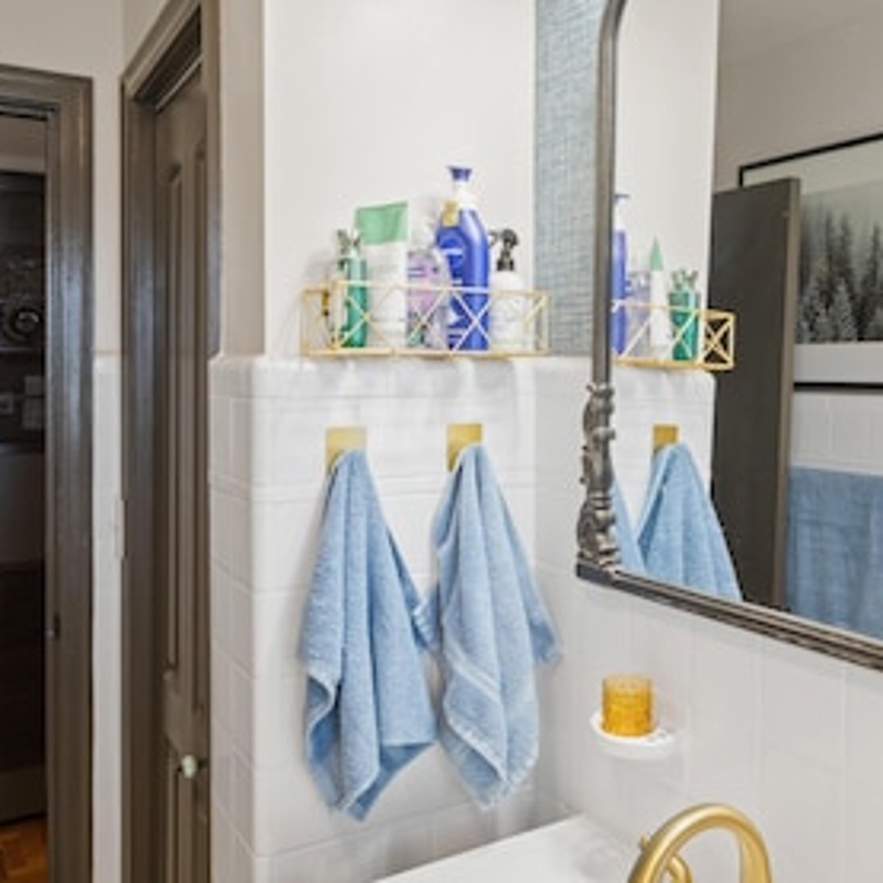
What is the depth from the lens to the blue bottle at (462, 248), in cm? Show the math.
Edges: (455, 165), (472, 352)
Actual size across the line of sight ≈ 26.0 cm
Size in the image = √((472 − 455)² + (352 − 165)²) = 188 px
Focal length ≈ 950 px
Distance = focal length × actual size ÷ size in the image = 950 × 26.0 ÷ 188 = 131.4 cm
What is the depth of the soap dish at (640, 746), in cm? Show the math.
Edges: (590, 730), (679, 753)
Actual size across the line of sight ≈ 11.1 cm
Size in the image = √((679 − 590)² + (753 − 730)²) = 92 px
Distance = focal length × actual size ÷ size in the image = 950 × 11.1 ÷ 92 = 114.6 cm
